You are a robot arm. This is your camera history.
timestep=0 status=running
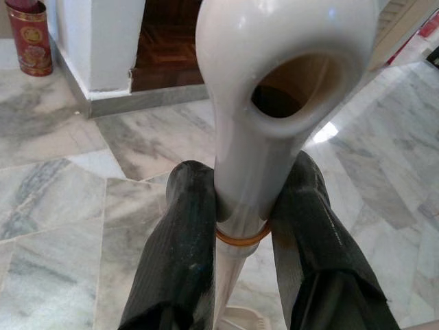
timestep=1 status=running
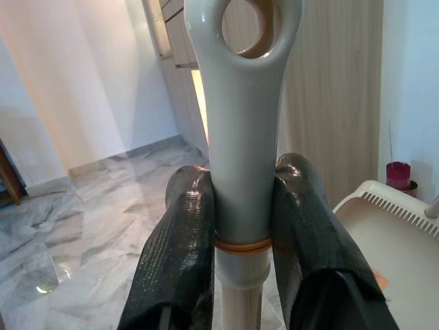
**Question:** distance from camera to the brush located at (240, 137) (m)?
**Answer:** 0.073 m

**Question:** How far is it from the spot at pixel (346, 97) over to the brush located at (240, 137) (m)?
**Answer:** 1.059 m

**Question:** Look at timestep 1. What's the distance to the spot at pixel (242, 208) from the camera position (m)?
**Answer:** 0.083 m

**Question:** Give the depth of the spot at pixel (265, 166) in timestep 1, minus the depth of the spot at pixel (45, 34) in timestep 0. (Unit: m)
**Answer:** -0.824 m

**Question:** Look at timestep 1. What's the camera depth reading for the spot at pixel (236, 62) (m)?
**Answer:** 0.065 m

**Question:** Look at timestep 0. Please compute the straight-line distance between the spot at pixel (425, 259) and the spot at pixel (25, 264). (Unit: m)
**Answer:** 1.491 m

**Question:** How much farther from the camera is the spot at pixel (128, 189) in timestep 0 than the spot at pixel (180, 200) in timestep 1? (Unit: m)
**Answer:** 0.793 m

